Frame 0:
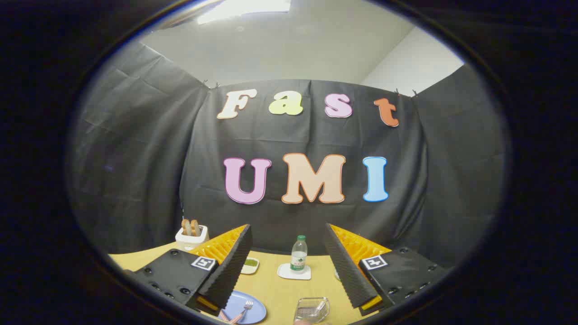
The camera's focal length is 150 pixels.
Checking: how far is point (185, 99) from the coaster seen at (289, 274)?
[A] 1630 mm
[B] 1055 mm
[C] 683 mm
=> A
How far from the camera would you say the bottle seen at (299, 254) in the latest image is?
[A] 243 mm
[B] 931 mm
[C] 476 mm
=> C
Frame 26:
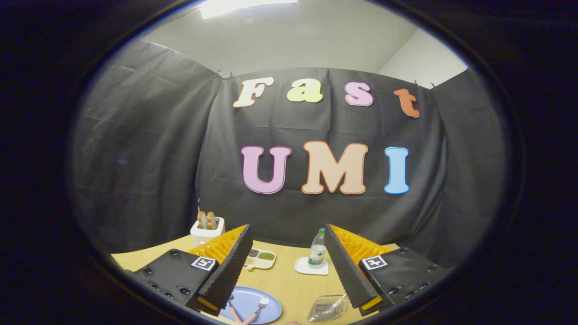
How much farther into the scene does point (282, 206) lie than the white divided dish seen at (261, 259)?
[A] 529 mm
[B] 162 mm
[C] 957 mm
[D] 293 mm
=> D
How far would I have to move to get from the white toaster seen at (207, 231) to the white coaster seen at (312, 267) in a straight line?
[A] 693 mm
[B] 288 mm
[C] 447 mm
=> C
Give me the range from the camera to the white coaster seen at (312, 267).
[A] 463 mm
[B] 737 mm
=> A
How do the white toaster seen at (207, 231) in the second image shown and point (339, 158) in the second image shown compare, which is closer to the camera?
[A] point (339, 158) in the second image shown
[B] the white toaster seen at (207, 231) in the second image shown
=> B
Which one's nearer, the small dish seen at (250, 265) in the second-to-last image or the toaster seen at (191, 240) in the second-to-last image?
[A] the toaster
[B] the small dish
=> A
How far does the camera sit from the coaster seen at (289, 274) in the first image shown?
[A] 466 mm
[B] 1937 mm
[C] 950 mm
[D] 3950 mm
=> A
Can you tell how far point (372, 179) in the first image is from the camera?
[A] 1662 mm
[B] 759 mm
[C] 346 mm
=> B
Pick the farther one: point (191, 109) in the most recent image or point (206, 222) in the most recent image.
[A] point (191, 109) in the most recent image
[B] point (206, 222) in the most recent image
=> A
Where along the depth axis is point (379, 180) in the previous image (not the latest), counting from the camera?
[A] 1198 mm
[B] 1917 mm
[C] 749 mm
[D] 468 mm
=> C
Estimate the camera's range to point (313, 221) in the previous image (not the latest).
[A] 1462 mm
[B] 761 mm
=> B
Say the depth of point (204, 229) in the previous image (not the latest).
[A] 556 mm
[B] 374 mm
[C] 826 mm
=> A
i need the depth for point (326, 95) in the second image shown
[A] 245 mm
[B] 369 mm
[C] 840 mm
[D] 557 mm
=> C
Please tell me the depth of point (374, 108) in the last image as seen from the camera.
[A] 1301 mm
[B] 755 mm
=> B
